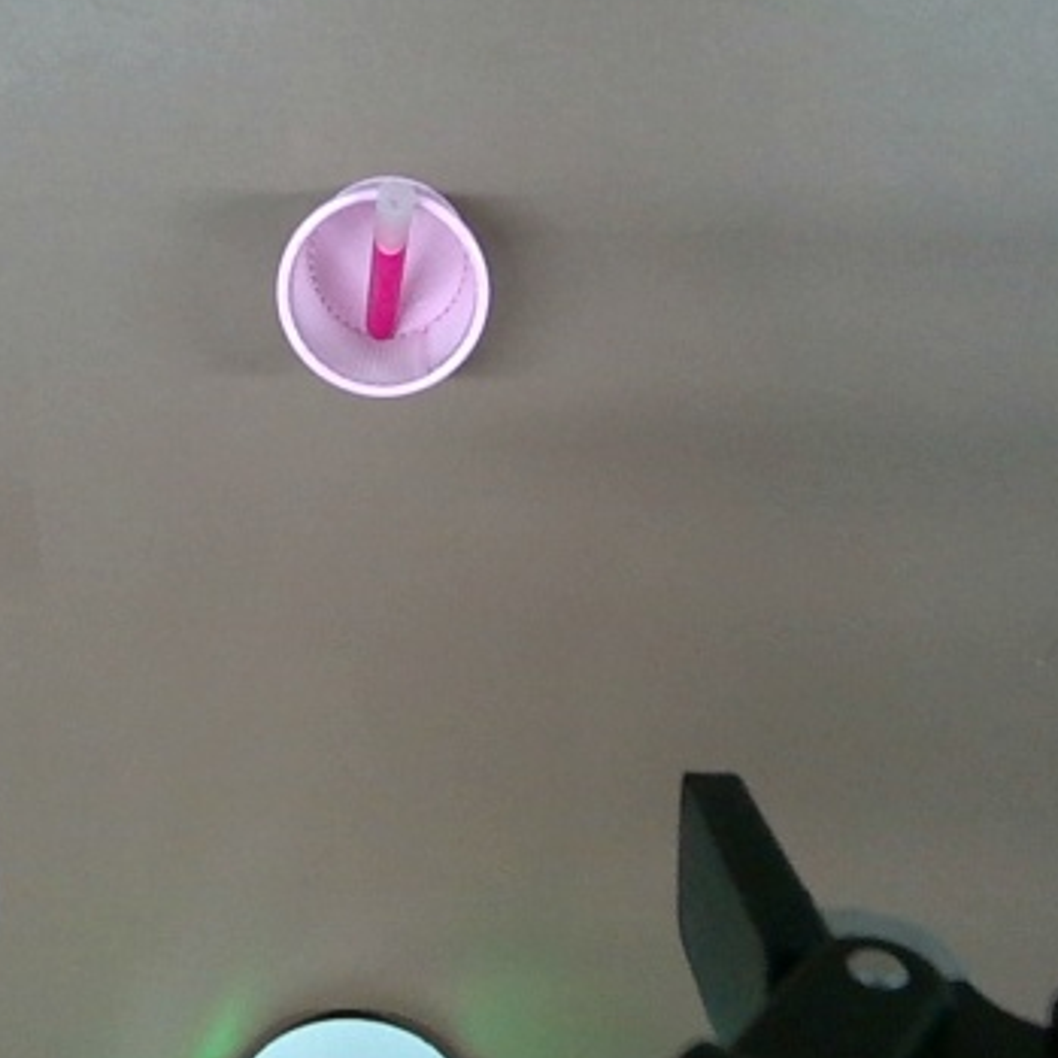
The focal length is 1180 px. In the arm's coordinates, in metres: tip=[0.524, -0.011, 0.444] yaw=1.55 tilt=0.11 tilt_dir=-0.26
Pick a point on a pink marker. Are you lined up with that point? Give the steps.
Pink marker: pixel (395, 192)
Going straight down, the gripper lands at: (408, 379)
Offset right in the image ~ -0.003 m
Offset up in the image ~ 0.082 m
Image right, in the arm's axes = (cos(yaw), sin(yaw)) = (cos(1.55), sin(1.55)) = (0.021, 1.000)
Image up, in the arm's axes = (-sin(yaw), cos(yaw)) = (-1.000, 0.021)
Move = offset right * image right + offset up * image up = -0.003 * (0.021, 1.000) + 0.082 * (-1.000, 0.021) = (-0.082, -0.001) m
New position = tip + move = (0.524, -0.011) + (-0.082, -0.001) = (0.442, -0.012) m
Length of the move = sqrt((-0.082)**2 + (-0.001)**2) = 0.082 m
Lined up (within 0.02 m)? 0.082 >= 0.02, so no
